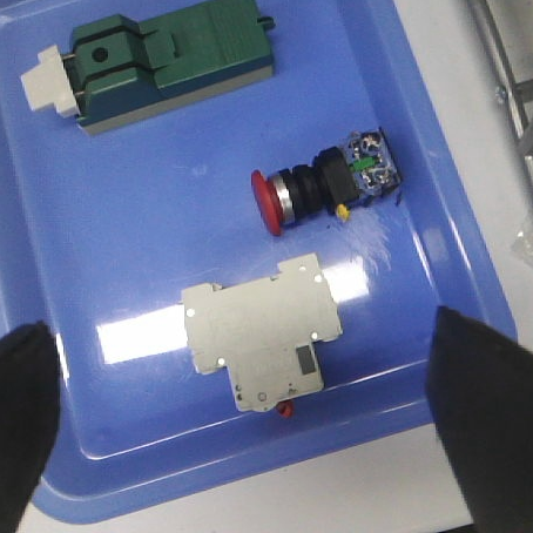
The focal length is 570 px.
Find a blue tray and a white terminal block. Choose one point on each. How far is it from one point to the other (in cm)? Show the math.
Blue tray: pixel (67, 240), depth ~ 34.9 cm
White terminal block: pixel (260, 345), depth ~ 29.3 cm
Gap across the image ~ 12.6 cm
Depth gap = 34.9 - 29.3 = 5.6 cm
Straight-line distance = sqrt(gap across the image**2 + depth gap**2) = sqrt(12.6**2 + 5.6**2) = 13.8 cm
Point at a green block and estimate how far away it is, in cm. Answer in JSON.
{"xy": [161, 65], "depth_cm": 32.9}
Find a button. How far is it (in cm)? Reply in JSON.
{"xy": [318, 186], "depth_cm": 31.6}
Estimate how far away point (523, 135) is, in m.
0.316
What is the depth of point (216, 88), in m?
0.348
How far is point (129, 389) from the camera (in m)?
0.330
